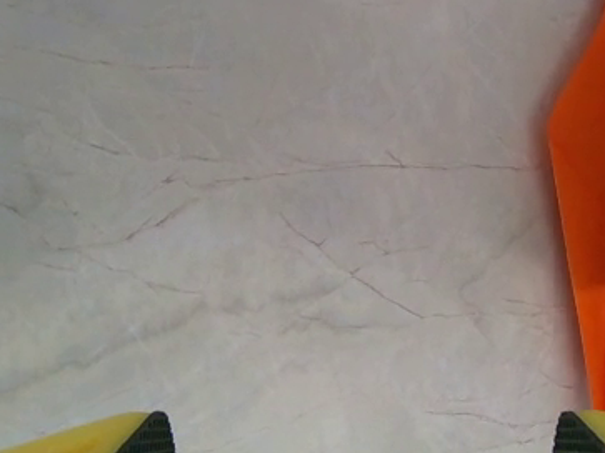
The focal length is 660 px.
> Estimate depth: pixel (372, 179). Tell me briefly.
Maybe 211 mm.
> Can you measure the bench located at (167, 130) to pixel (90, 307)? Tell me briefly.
Around 52 mm, point to point.
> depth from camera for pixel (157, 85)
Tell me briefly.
About 184 mm from the camera.
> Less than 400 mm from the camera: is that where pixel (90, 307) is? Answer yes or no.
Yes.
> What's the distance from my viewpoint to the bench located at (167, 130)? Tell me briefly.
Roughly 186 mm.
